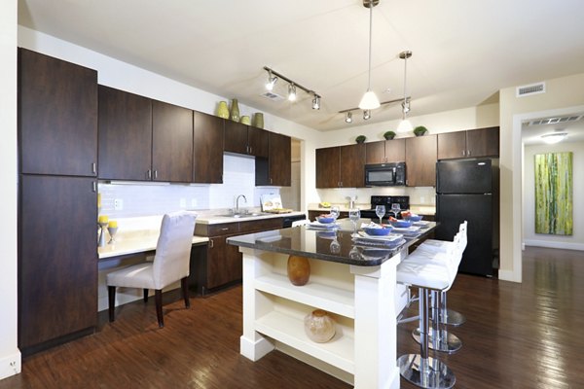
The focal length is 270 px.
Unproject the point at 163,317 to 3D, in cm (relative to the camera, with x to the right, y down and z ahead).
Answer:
(-119, 113, 249)

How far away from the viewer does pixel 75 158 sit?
82.7 inches

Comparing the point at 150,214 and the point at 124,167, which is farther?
the point at 150,214

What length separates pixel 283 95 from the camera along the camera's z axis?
148 inches

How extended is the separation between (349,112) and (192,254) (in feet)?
10.7

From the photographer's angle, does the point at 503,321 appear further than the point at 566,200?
No

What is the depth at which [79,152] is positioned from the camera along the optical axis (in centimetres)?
212

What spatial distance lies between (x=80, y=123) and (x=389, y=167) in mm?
4297

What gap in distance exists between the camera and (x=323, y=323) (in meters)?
1.66

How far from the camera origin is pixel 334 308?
5.03ft

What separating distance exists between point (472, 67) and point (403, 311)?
2.72m

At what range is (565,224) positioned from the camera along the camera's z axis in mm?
5664

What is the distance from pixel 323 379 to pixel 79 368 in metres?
1.63

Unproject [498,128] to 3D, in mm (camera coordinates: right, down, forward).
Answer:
(2966, -942, 3877)

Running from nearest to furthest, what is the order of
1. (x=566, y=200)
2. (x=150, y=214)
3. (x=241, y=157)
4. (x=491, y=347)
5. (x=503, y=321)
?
(x=491, y=347) < (x=503, y=321) < (x=150, y=214) < (x=241, y=157) < (x=566, y=200)

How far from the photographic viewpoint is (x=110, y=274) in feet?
8.04

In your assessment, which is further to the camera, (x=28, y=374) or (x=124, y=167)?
(x=124, y=167)

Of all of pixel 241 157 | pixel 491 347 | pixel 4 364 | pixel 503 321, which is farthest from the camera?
pixel 241 157

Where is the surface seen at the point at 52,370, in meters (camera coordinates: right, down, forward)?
(-1.60, 1.17, 1.80)

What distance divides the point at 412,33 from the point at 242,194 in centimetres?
299

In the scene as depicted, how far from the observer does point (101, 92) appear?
8.11 ft

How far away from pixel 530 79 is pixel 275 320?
405 centimetres

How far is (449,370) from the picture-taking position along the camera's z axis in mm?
1764
